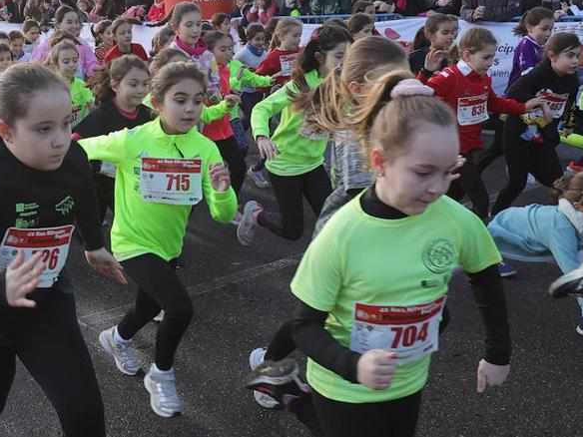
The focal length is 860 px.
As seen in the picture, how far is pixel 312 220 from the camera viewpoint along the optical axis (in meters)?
8.25

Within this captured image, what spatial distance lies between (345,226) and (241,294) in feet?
12.7

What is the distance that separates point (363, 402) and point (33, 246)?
54.8 inches

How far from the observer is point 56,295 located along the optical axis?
3309mm

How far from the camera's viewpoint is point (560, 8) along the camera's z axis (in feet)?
38.3

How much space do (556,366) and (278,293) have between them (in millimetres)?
2133

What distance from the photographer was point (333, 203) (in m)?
4.14

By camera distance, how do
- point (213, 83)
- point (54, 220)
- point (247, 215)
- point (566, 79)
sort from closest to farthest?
point (54, 220), point (247, 215), point (566, 79), point (213, 83)

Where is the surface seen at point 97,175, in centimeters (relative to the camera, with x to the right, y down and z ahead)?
(-147, -33, 651)

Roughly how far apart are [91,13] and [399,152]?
1714cm

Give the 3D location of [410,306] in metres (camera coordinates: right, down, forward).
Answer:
(0.36, 0.27, 2.60)

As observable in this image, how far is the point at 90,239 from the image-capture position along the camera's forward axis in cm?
373

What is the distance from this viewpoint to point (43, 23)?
1700 centimetres

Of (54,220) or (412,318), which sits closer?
(412,318)

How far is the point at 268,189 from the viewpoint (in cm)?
986

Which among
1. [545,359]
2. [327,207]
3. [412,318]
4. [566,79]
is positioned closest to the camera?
[412,318]

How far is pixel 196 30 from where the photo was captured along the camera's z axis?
372 inches

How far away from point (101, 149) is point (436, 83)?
285 centimetres

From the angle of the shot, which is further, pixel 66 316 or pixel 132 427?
pixel 132 427

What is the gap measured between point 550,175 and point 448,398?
2.94 metres

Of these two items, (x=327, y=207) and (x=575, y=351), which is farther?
(x=575, y=351)

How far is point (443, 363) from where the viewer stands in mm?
5101

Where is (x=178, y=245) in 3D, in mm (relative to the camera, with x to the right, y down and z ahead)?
(-617, 150, 4665)
